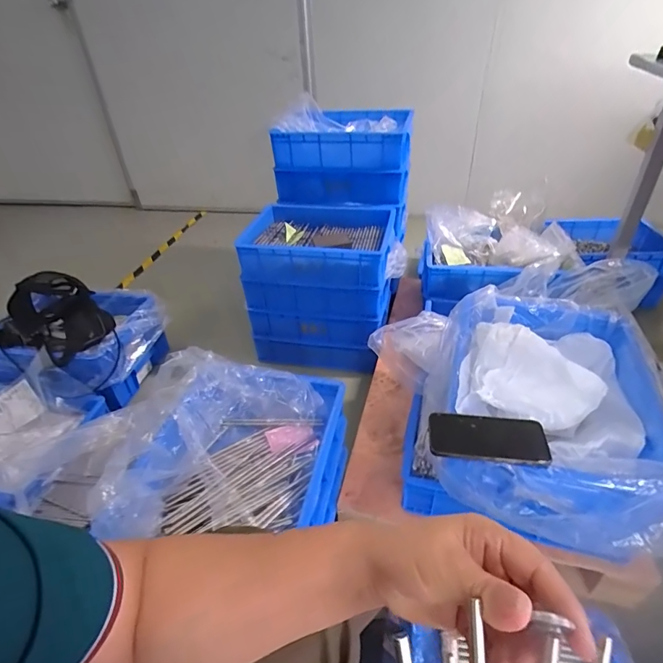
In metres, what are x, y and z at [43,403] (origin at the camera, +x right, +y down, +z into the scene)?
(-0.774, 0.194, 1.110)

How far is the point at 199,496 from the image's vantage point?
718 millimetres

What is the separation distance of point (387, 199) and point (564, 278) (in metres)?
0.541

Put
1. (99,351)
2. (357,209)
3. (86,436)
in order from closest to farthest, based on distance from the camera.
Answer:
1. (86,436)
2. (99,351)
3. (357,209)

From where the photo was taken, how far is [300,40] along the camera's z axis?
1.567 metres

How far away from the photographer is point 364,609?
29.9 cm

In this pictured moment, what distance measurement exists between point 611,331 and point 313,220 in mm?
804

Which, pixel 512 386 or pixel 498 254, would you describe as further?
pixel 498 254

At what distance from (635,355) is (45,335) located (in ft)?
4.773

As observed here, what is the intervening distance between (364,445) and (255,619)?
0.675 m

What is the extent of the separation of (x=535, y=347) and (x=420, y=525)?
1.671 feet

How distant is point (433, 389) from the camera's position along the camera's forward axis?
77.2cm

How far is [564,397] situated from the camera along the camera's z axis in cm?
69.3

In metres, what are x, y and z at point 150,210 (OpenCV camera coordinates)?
(-1.150, -0.772, 2.628)

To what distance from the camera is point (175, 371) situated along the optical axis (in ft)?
2.789

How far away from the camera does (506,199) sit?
1.254 m

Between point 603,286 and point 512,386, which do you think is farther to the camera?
point 603,286

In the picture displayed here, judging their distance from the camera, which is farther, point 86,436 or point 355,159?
point 355,159

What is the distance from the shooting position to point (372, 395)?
1083 millimetres

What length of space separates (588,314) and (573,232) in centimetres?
95.6

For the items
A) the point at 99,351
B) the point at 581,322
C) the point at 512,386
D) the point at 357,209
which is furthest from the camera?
the point at 357,209

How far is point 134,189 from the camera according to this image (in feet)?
8.202

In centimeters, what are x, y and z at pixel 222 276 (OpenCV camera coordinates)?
(-48.9, -24.8, 185.3)
